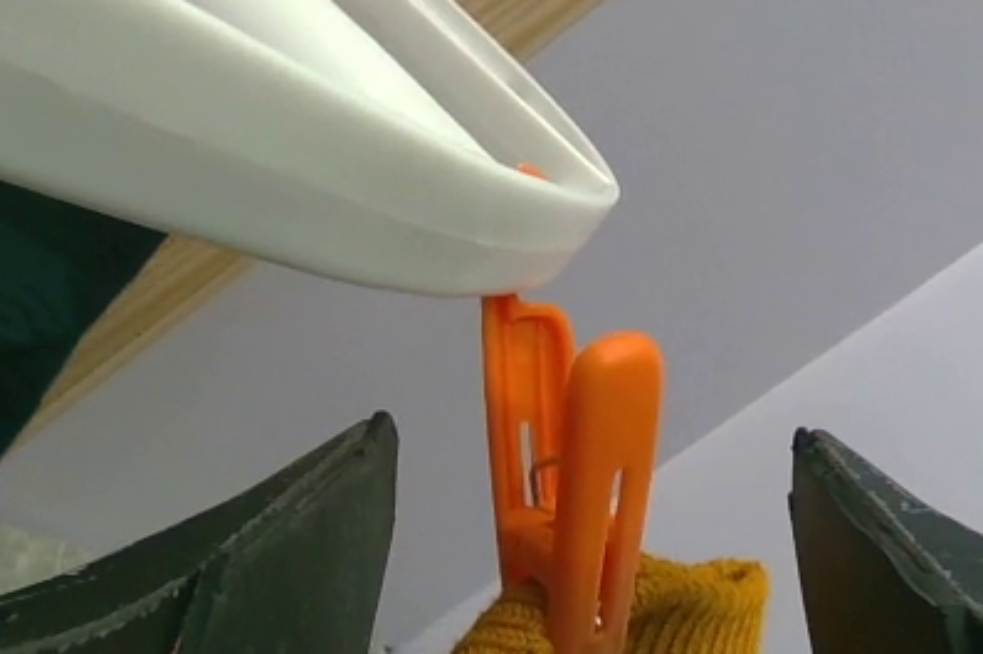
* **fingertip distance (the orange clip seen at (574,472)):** 2.2 centimeters.
